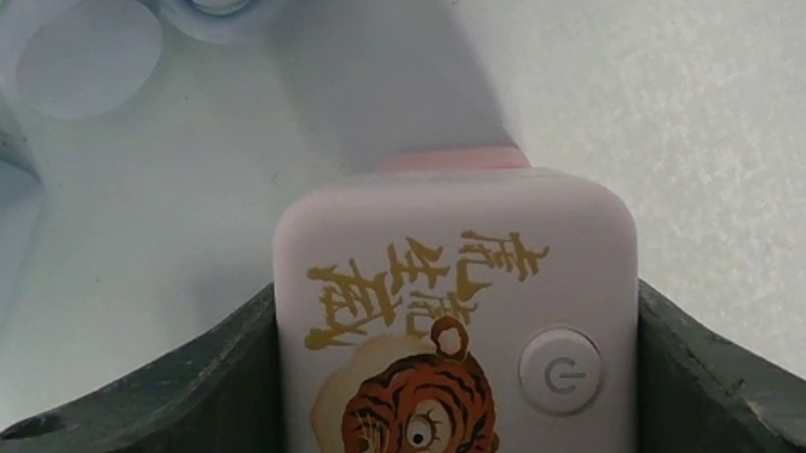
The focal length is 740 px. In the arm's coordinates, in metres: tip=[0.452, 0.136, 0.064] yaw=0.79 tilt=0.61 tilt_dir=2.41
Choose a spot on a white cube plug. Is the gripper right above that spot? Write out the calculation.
White cube plug: at (455, 349)
Spot straight below the gripper: (461, 291)
Error right in the image ≈ 0.001 m
Error up in the image ≈ 0.008 m (as if seen from straight overhead; perspective puts the point's pixel below the landing spot)
Image right, in the arm's axes = (cos(yaw), sin(yaw)) = (cos(0.79), sin(0.79)) = (0.704, 0.710)
Image up, in the arm's axes = (-sin(yaw), cos(yaw)) = (-0.710, 0.704)
Move = error right · image right + error up · image up = 0.001 · (0.704, 0.710) + 0.008 · (-0.710, 0.704) = (-0.005, 0.006) m
Goal = tip + move = (0.452, 0.136) + (-0.005, 0.006) = (0.447, 0.142) m
Distance to move = √((-0.005)² + 0.006²) = 0.008 m
Lined up (within 0.02 m)? 0.008 < 0.02, so yes
